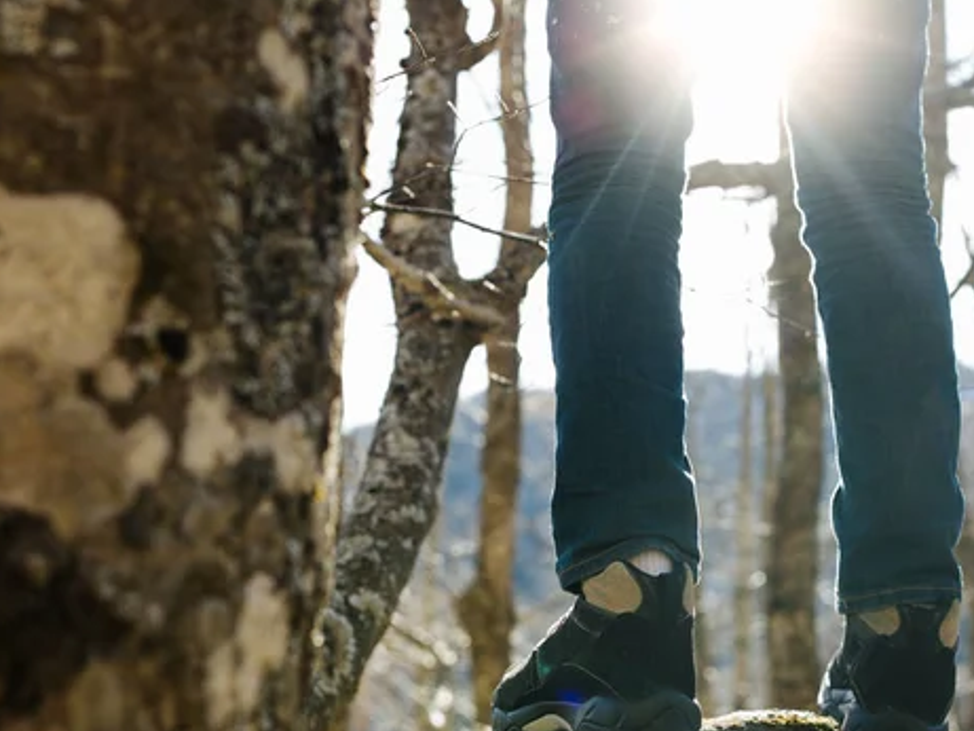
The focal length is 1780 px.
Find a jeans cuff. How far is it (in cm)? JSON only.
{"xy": [617, 554], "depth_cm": 172.7}
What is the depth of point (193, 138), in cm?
114.5
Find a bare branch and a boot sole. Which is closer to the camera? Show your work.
Bare branch: pixel (455, 218), depth ≈ 232.3 cm
Boot sole: pixel (605, 723), depth ≈ 168.1 cm
Compare the depths: 168.1 < 232.3
Closer to the camera: boot sole
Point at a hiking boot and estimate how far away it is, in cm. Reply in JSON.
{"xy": [609, 668], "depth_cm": 172.6}
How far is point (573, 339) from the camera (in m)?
1.755
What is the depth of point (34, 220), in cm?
110.2
